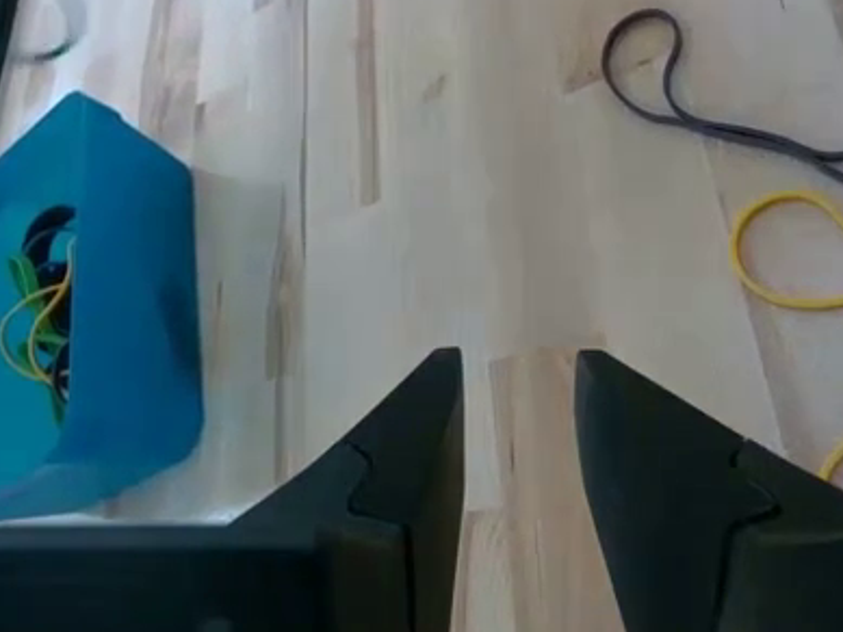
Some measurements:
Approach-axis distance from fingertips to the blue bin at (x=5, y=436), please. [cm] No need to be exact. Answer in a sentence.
In the pointing direction, the distance still to close between the jaws and the blue bin at (x=5, y=436) is 20cm.
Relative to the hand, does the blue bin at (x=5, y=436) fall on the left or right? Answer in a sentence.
Horizontally, the blue bin at (x=5, y=436) is offset from the gripper to the left.
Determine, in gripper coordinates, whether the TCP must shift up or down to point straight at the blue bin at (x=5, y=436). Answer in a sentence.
In gripper coordinates, the vertical direction toward the blue bin at (x=5, y=436) is down.
